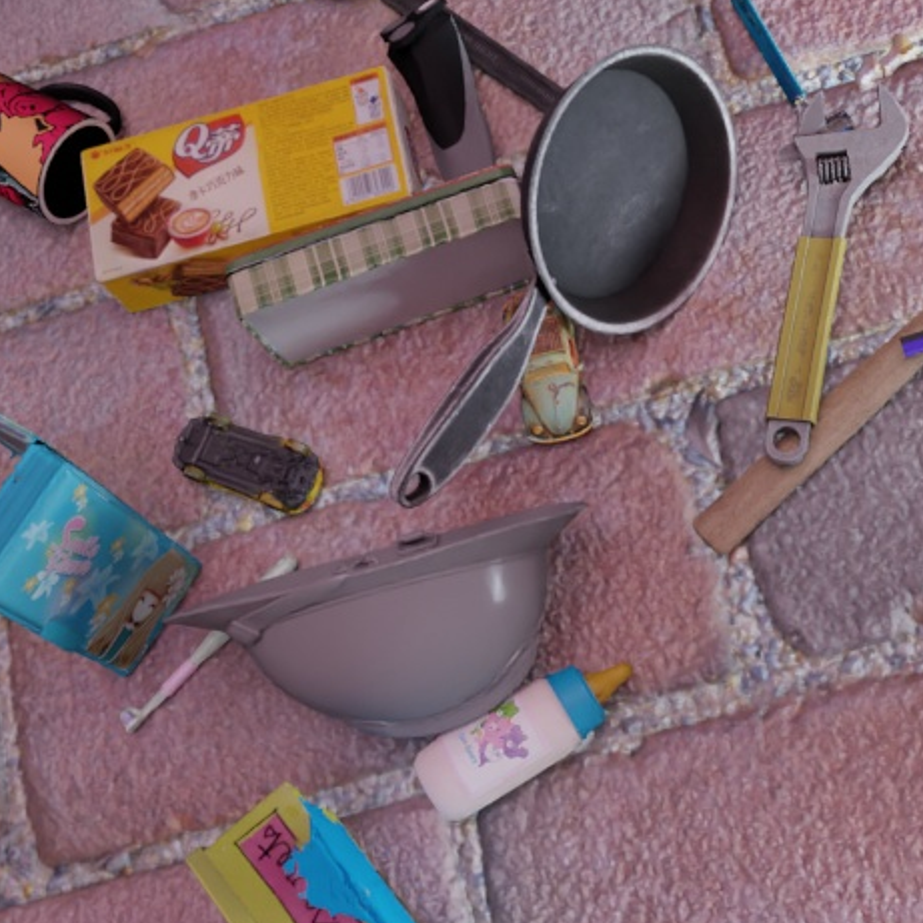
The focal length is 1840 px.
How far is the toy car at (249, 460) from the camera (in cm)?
124.0
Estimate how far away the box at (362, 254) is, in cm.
122.7
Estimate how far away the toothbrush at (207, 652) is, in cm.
120.6
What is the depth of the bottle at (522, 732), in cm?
112.7
